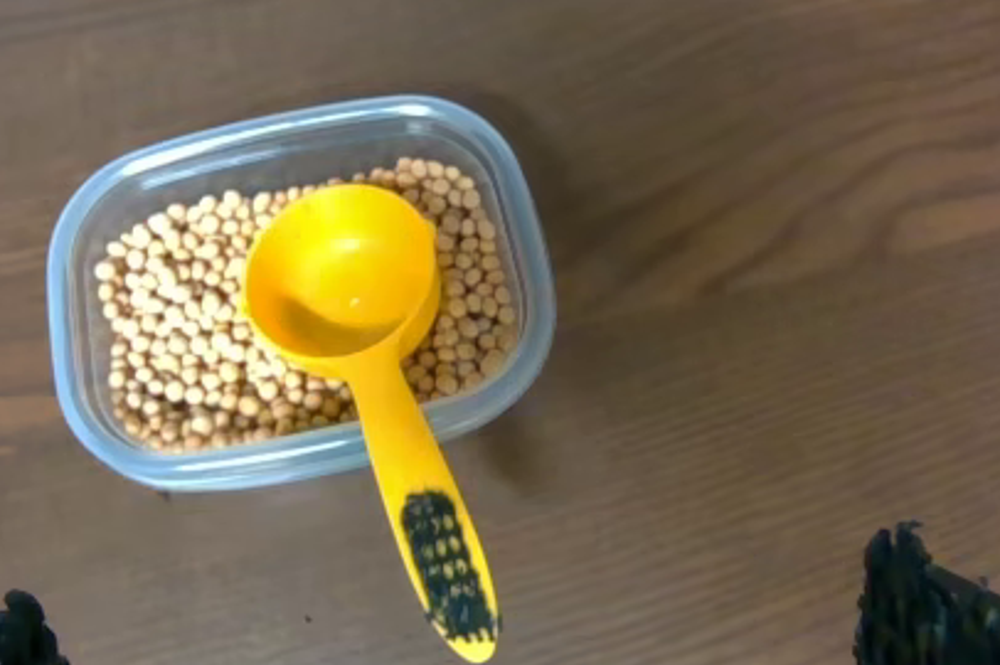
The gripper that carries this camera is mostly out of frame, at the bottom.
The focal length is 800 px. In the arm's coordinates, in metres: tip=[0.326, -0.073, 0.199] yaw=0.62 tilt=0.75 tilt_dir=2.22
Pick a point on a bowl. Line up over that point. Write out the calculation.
Bowl: pixel (286, 149)
Where the gripper would land: (446, 641)
Error right in the picture ≈ -0.056 m
Error up in the picture ≈ 0.163 m
Picture right, in the arm's axes = (cos(yaw), sin(yaw)) = (cos(0.62), sin(0.62)) = (0.814, 0.581)
Picture up, in the arm's axes = (-sin(yaw), cos(yaw)) = (-0.581, 0.814)
Move = error right × picture right + error up × picture up = -0.056 × (0.814, 0.581) + 0.163 × (-0.581, 0.814) = (-0.140, 0.100) m
New position = tip + move = (0.326, -0.073) + (-0.140, 0.100) = (0.186, 0.027) m
Length of the move = √((-0.140)² + 0.100²) = 0.172 m
Lined up before the move (within 0.02 m)? 0.172 ≥ 0.02, so no
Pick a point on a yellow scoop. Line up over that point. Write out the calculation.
Yellow scoop: pixel (343, 264)
Where the gripper would land: (446, 641)
Error right in the picture ≈ -0.037 m
Error up in the picture ≈ 0.126 m
Picture right, in the arm's axes = (cos(yaw), sin(yaw)) = (cos(0.62), sin(0.62)) = (0.814, 0.581)
Picture up, in the arm's axes = (-sin(yaw), cos(yaw)) = (-0.581, 0.814)
Move = error right × picture right + error up × picture up = -0.037 × (0.814, 0.581) + 0.126 × (-0.581, 0.814) = (-0.103, 0.081) m
New position = tip + move = (0.326, -0.073) + (-0.103, 0.081) = (0.223, 0.008) m
Length of the move = √((-0.103)² + 0.081²) = 0.131 m
Lined up before the move (within 0.02 m)? 0.131 ≥ 0.02, so no
